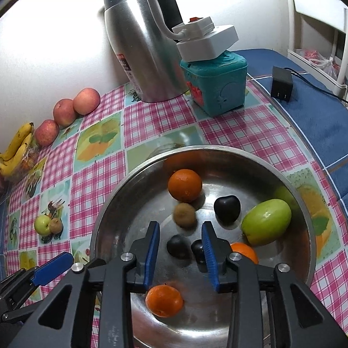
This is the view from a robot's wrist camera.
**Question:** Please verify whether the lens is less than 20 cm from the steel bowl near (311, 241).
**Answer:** Yes

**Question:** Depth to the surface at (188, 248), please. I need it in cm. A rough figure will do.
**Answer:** 16 cm

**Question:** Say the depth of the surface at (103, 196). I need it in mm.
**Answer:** 228 mm

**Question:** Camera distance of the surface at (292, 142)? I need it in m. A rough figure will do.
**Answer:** 0.18 m

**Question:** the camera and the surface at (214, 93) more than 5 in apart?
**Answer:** Yes

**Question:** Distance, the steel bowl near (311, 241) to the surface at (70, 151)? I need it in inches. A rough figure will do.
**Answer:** 17 in

